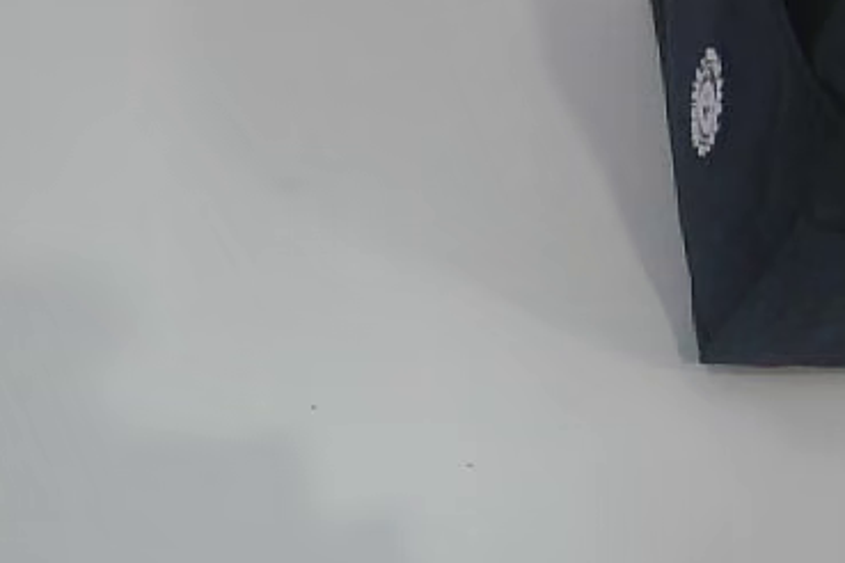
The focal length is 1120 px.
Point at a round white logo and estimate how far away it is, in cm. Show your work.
Pixel: (708, 94)
Edge pixels: (703, 156), (711, 49)
Apparent size = sqrt((711 - 703)^2 + (156 - 49)^2) = 107 px
Physical size: about 3.4 cm
Distance = focal length * physical size / apparent size = 1120 * 3.4 / 107 = 35.6 cm
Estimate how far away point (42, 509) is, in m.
0.360
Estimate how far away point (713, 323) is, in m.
0.388
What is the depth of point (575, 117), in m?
0.455
